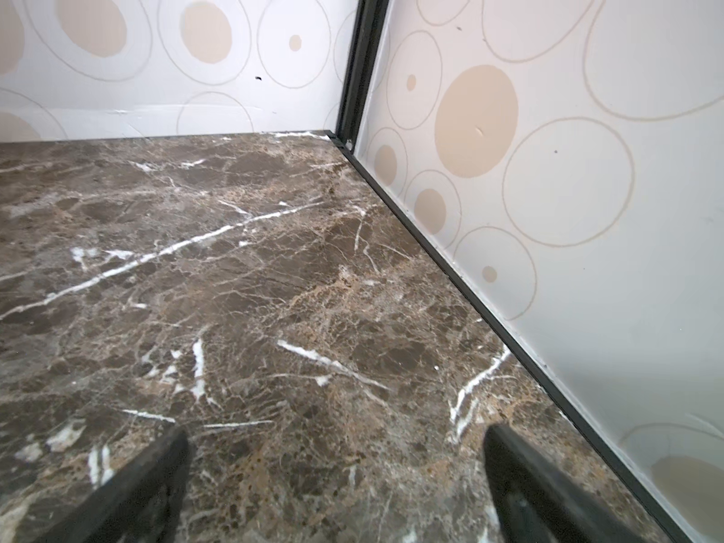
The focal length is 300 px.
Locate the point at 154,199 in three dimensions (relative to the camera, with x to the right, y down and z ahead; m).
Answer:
(-0.203, -0.066, 0.279)

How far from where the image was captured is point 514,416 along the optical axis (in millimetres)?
229

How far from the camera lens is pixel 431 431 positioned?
206 millimetres

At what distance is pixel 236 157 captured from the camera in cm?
35.8

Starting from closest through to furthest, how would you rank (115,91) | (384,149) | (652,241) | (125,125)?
1. (652,241)
2. (115,91)
3. (125,125)
4. (384,149)

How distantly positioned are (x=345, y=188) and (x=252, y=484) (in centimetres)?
29.3

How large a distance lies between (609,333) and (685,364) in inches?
1.80

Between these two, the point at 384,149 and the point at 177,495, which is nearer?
the point at 177,495

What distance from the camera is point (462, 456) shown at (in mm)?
201

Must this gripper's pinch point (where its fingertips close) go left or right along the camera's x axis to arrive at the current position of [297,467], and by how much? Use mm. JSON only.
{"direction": "left", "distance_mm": 28}

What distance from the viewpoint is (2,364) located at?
162 millimetres

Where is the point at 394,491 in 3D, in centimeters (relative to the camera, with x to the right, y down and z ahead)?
(1.8, 11.8, 17.8)

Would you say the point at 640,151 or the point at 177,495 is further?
the point at 640,151

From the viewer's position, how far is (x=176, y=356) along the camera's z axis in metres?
0.19

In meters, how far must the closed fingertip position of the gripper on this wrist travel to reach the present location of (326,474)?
0.10

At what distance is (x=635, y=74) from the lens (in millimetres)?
231

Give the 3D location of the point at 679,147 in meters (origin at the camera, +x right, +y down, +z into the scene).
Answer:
(0.212, -0.078, 0.222)

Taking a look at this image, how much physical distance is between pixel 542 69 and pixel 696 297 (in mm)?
201

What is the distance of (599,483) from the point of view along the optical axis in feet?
0.70

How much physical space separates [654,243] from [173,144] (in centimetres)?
46.7

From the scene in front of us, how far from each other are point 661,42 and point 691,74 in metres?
0.03

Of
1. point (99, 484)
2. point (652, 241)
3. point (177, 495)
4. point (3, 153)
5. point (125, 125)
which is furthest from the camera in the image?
point (125, 125)

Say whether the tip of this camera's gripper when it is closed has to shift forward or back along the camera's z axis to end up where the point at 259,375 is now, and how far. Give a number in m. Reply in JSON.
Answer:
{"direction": "forward", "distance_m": 0.105}

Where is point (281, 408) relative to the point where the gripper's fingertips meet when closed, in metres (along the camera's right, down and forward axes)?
(-0.042, 0.032, 0.095)

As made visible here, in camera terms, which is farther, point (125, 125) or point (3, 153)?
point (125, 125)

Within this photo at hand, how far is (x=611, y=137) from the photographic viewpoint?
0.25 metres

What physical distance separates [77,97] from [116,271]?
0.25 m
